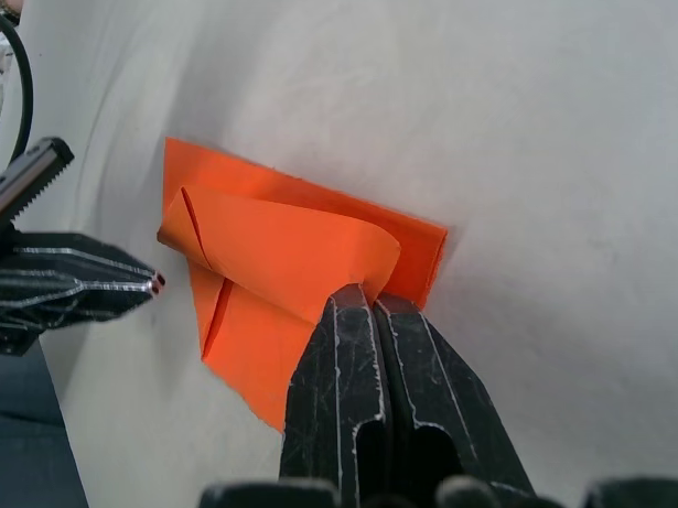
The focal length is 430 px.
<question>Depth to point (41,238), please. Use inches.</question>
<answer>About 6.1 inches</answer>
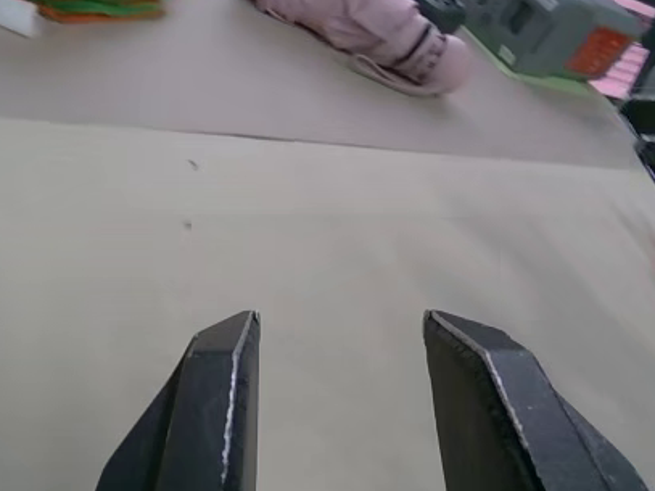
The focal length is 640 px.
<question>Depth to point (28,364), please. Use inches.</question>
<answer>About 6.8 inches</answer>
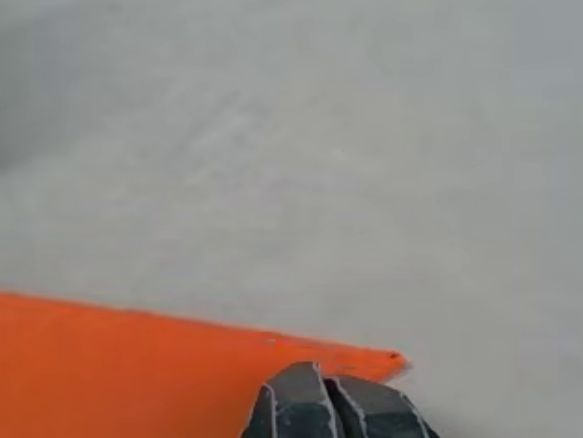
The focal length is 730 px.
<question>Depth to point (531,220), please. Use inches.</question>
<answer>About 4.6 inches</answer>
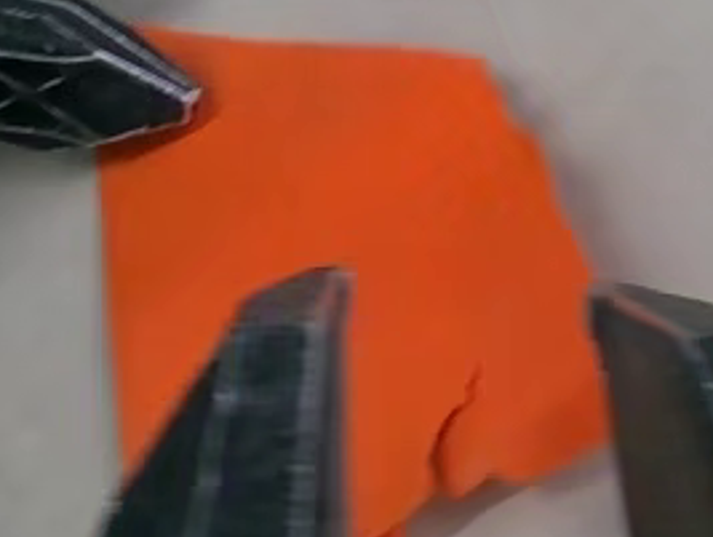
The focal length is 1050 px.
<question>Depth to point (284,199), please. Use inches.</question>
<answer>About 6.6 inches</answer>
